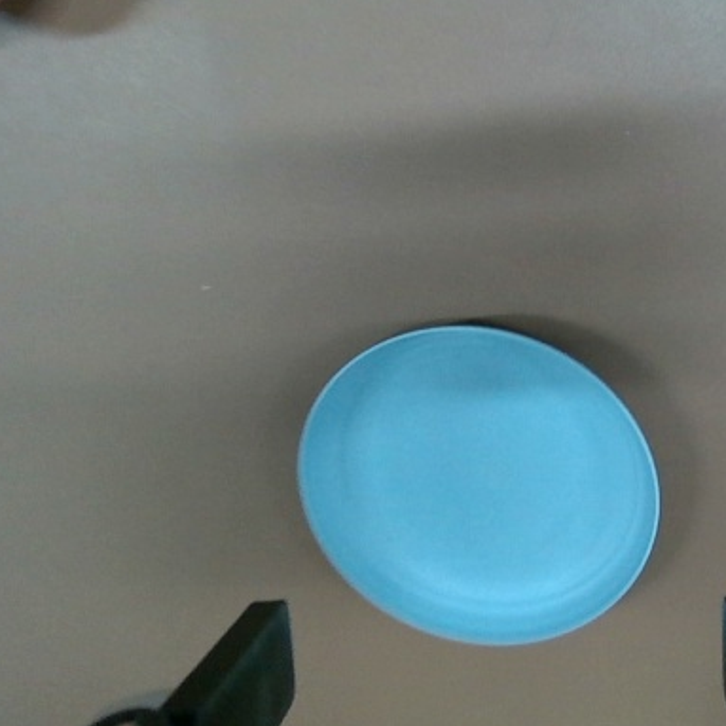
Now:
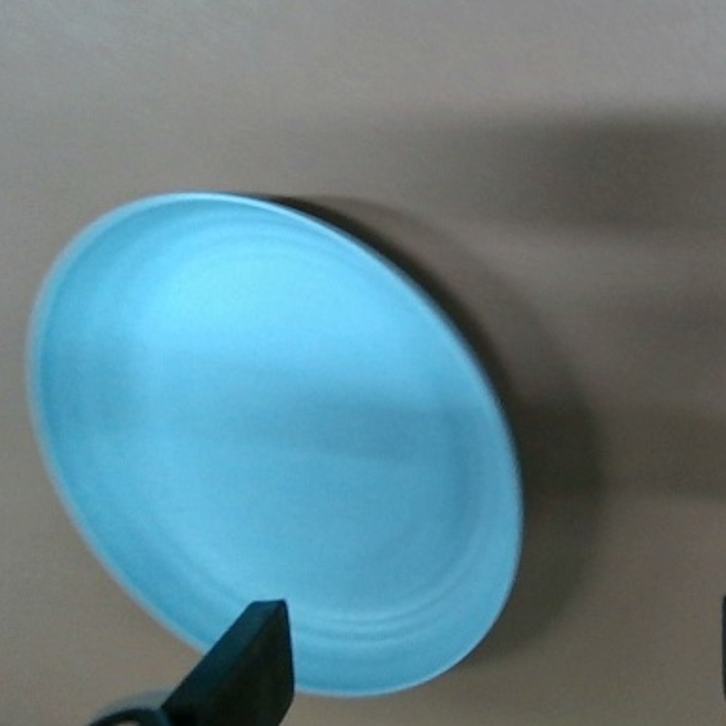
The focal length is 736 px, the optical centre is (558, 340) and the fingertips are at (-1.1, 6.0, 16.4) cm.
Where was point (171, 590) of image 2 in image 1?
[387, 593]
